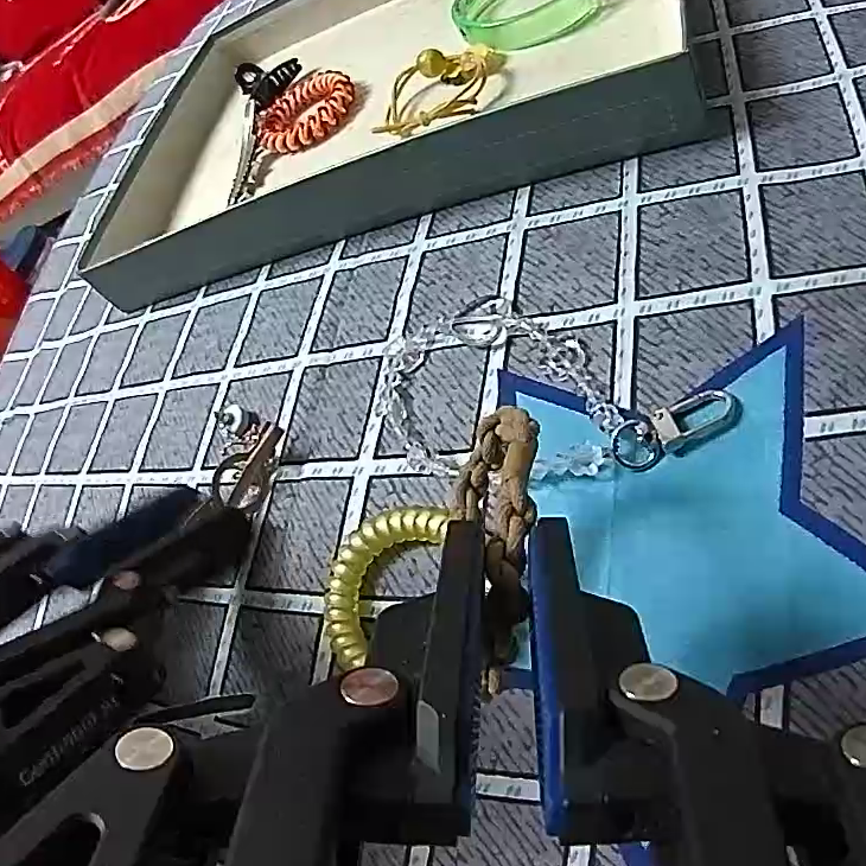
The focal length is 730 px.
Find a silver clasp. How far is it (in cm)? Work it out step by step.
Pixel: (693, 420)
Endpoints: (613, 455), (734, 397)
Apparent size = √((734 - 613)² + (455 - 397)²) = 134 px
Physical size ≈ 3.4 cm
Distance from the camera = focal length · physical size / apparent size = 730 · 3.4 / 134 = 18.5 cm
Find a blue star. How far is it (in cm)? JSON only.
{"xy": [752, 591], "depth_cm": 15.0}
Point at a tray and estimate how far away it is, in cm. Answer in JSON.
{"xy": [613, 88], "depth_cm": 21.5}
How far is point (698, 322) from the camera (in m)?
0.194
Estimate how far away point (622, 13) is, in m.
0.290
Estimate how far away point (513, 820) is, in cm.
14.3
